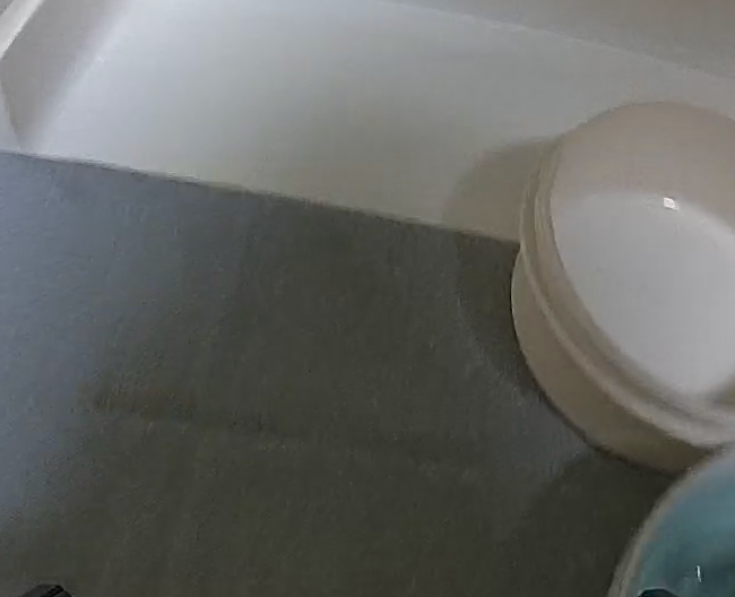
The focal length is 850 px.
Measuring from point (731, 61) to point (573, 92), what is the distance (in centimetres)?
9.3

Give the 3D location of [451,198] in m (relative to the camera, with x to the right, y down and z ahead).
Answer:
(0.032, -0.039, 0.329)

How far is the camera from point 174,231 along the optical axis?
0.30 m

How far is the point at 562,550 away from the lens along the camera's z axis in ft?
0.80

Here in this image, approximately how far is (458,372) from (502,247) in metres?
0.06

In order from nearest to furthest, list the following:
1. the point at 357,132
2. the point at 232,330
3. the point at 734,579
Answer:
the point at 734,579 → the point at 232,330 → the point at 357,132

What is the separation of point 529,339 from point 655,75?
0.20 meters

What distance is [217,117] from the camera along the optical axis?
0.35 meters

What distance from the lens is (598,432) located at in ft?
0.84

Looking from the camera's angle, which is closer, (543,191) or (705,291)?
(543,191)

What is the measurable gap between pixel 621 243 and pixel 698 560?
0.13 meters

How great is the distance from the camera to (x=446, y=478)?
0.835ft

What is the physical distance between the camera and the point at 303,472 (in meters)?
0.25

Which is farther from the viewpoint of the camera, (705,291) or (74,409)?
(705,291)

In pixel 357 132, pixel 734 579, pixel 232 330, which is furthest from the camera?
pixel 357 132

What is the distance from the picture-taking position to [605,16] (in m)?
0.39

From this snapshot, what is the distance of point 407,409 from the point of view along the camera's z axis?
0.27 meters

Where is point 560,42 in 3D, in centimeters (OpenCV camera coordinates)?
(9.3, -12.8, 39.9)

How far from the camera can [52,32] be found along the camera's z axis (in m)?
0.34

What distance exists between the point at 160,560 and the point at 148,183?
148mm

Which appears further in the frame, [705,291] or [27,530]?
[705,291]

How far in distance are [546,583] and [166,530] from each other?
0.373 feet

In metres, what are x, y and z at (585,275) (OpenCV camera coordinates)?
(0.078, -0.009, 0.299)
